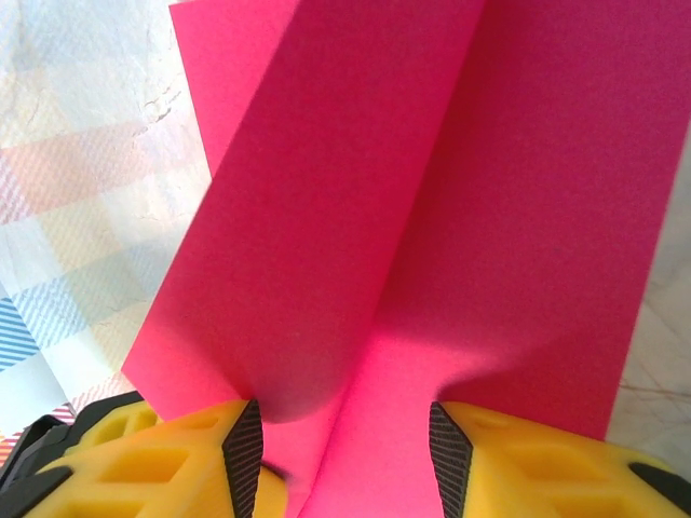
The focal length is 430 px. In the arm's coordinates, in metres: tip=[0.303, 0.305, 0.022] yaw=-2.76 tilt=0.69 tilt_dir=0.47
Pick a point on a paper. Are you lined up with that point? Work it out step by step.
Paper: at (502, 307)
Where the gripper would land if lowered vertically: (376, 390)
Error right in the picture ≈ 0.024 m
Error up in the picture ≈ 0.035 m
Picture right, in the arm's axes = (cos(yaw), sin(yaw)) = (cos(-2.76), sin(-2.76)) = (-0.928, -0.372)
Picture up, in the arm's axes = (-sin(yaw), cos(yaw)) = (0.372, -0.928)
Move = error right × picture right + error up × picture up = 0.024 × (-0.928, -0.372) + 0.035 × (0.372, -0.928) = (-0.009, -0.041) m
New position = tip + move = (0.303, 0.305) + (-0.009, -0.041) = (0.294, 0.264) m
Distance to move = √((-0.009)² + (-0.041)²) = 0.042 m
Lined up (within 0.02 m)? 0.042 ≥ 0.02, so no
